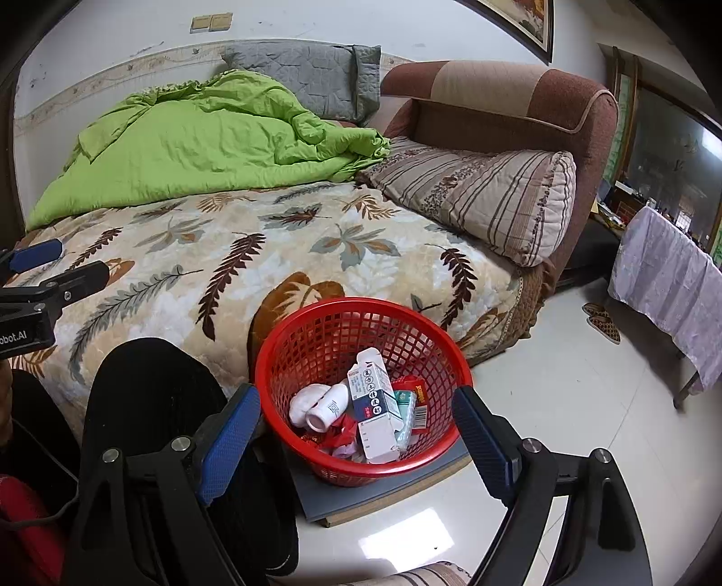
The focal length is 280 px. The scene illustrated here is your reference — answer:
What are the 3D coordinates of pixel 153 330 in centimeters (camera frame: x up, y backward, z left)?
(-2.3, -26.7, 24.3)

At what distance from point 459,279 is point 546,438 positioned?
64.8 cm

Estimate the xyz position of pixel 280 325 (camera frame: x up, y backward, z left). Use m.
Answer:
(-0.014, -0.280, 0.079)

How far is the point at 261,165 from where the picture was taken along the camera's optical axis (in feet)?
2.410

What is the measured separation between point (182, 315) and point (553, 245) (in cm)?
64.8

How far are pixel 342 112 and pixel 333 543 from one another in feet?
4.490

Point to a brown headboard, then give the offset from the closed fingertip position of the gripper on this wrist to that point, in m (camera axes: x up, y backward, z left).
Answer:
[519, 103], offset (0.573, -0.338, -0.420)

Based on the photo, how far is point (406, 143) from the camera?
87.1 centimetres

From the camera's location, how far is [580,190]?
0.439 meters

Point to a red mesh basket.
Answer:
[280, 360]

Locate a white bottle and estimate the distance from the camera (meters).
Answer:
[326,407], 0.277 meters

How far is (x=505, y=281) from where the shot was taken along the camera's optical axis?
1.554ft

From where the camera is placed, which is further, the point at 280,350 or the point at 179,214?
the point at 179,214

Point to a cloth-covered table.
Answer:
[668,280]

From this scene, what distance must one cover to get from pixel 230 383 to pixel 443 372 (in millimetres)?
253

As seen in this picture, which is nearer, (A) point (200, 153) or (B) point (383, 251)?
(B) point (383, 251)

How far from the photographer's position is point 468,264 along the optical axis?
46.3cm

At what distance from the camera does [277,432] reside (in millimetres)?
192

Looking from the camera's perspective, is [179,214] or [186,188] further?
[186,188]

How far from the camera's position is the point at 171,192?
0.589m

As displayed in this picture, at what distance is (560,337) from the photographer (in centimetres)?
102.9
